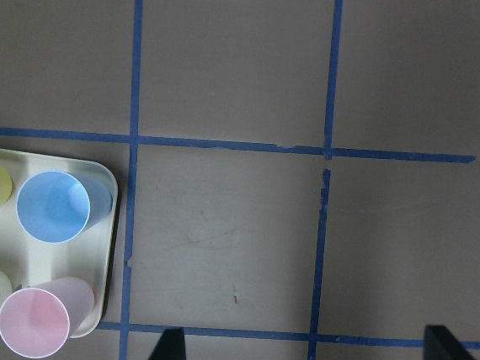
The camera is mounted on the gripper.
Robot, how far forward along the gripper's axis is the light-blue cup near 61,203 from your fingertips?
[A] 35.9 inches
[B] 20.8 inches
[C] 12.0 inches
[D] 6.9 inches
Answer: [C]
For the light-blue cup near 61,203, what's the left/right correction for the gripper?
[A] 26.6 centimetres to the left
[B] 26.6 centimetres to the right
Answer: [A]
